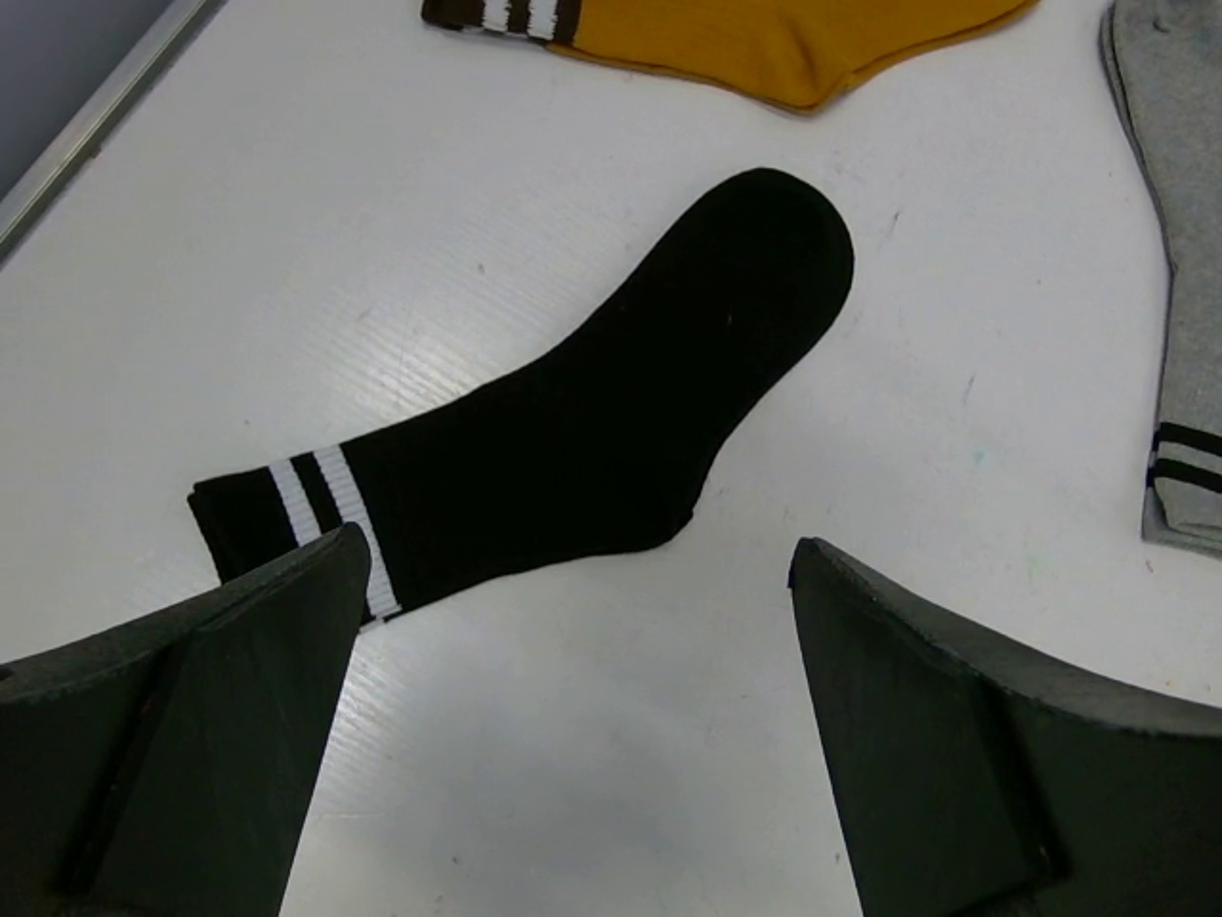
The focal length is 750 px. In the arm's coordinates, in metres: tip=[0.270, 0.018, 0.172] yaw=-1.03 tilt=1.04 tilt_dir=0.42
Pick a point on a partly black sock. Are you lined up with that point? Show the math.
Partly black sock: at (579, 457)
Spot straight below the gripper: (515, 564)
Gap right in the picture ~ 0.025 m
Gap up in the picture ~ 0.044 m
Picture right, in the arm's axes = (cos(yaw), sin(yaw)) = (cos(-1.03), sin(-1.03)) = (0.515, -0.857)
Picture up, in the arm's axes = (-sin(yaw), cos(yaw)) = (0.857, 0.515)
Move = gap right * picture right + gap up * picture up = 0.025 * (0.515, -0.857) + 0.044 * (0.857, 0.515) = (0.051, 0.001) m
Goal = tip + move = (0.270, 0.018) + (0.051, 0.001) = (0.321, 0.019) m
Distance to move = sqrt(0.051**2 + 0.001**2) = 0.051 m
Lined up (within 0.02 m)? 0.051 >= 0.02, so no
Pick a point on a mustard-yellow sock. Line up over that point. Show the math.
Mustard-yellow sock: at (787, 52)
Spot straight below the gripper: (515, 564)
Gap right in the picture ~ 0.118 m
Gap up in the picture ~ 0.238 m
Picture right, in the arm's axes = (cos(yaw), sin(yaw)) = (cos(-1.03), sin(-1.03)) = (0.515, -0.857)
Picture up, in the arm's axes = (-sin(yaw), cos(yaw)) = (0.857, 0.515)
Move = gap right * picture right + gap up * picture up = 0.118 * (0.515, -0.857) + 0.238 * (0.857, 0.515) = (0.265, 0.021) m
Goal = tip + move = (0.270, 0.018) + (0.265, 0.021) = (0.535, 0.039) m
Distance to move = sqrt(0.265**2 + 0.021**2) = 0.266 m
Lined up before the move (within 0.02 m)? 0.266 >= 0.02, so no
